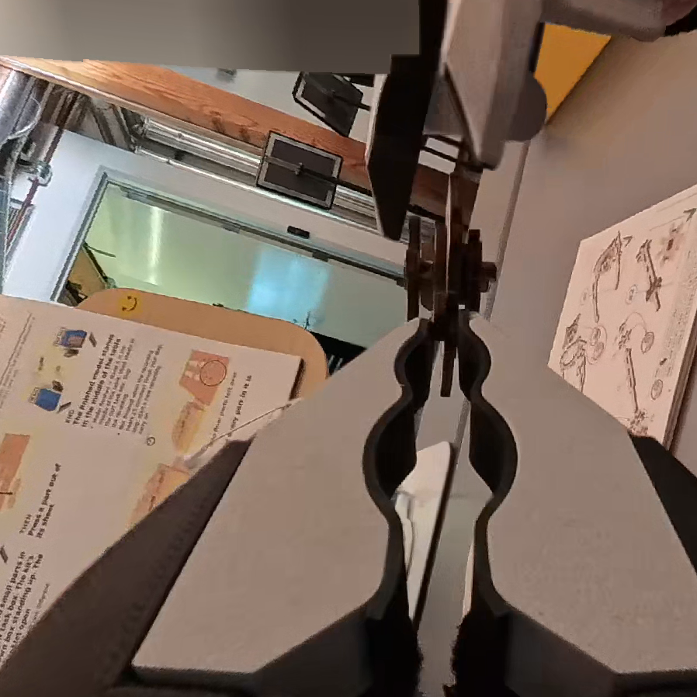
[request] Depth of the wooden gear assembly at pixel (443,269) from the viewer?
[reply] 15.1 centimetres
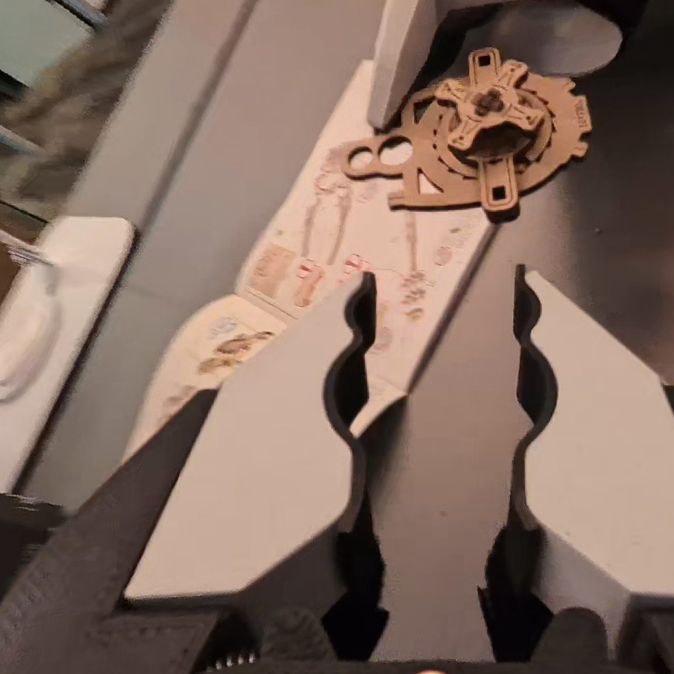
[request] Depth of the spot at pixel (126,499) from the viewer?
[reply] 8.3 centimetres
